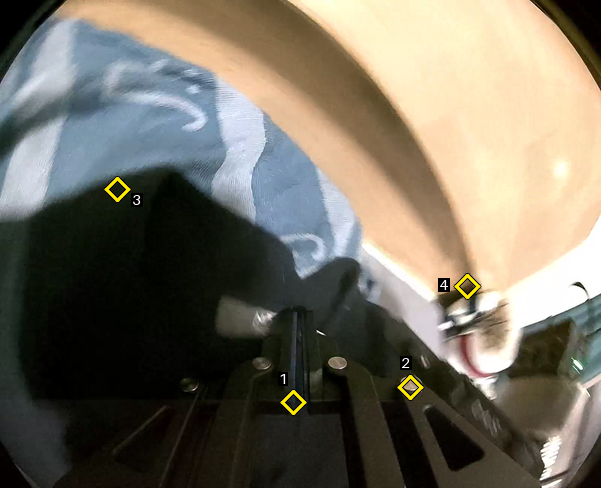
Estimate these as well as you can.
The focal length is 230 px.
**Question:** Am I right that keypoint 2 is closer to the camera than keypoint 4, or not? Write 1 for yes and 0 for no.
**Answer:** 1

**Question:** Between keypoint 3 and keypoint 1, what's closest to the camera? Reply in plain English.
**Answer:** It's keypoint 1.

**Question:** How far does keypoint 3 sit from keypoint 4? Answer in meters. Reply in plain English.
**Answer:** Best guess: 0.616 meters.

